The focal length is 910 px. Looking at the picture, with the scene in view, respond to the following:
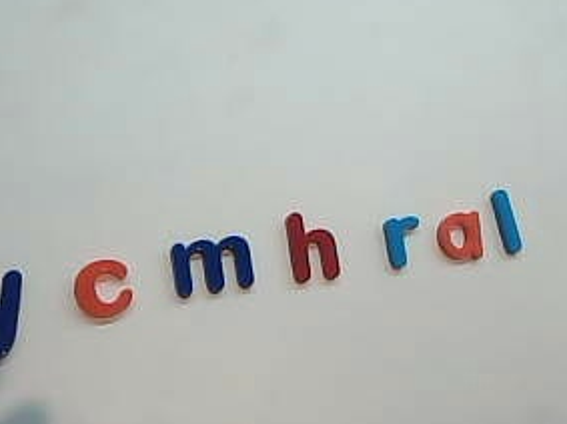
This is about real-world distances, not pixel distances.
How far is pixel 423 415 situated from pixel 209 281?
11.2 centimetres

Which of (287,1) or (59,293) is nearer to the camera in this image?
(59,293)

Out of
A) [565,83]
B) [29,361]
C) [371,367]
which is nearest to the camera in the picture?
[29,361]

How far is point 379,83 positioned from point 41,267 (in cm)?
18.1

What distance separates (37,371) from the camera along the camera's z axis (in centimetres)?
38.1

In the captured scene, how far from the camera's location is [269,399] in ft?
1.301

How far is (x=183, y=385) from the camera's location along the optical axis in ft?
1.283

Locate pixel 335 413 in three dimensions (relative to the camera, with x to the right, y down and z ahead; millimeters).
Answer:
(23, 87, 400)

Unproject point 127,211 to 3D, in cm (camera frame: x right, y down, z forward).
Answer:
(-6.8, -0.1, 40.6)

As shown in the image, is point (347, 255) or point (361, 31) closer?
point (347, 255)

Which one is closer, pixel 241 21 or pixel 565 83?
pixel 241 21

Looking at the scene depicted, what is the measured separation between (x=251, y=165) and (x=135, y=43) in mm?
79

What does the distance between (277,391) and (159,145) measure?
121 millimetres

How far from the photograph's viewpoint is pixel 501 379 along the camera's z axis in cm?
42.0

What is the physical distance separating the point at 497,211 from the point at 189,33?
17.3 centimetres

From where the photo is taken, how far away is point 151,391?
0.388 metres

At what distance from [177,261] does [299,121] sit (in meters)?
0.090

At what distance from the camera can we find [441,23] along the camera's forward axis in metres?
0.466

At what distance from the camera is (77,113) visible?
413mm

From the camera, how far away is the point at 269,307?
1.335 ft

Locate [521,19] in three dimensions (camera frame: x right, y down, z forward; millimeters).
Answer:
(129, -104, 477)

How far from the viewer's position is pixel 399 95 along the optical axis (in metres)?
0.449

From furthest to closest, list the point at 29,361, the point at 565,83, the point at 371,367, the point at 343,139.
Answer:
the point at 565,83
the point at 343,139
the point at 371,367
the point at 29,361
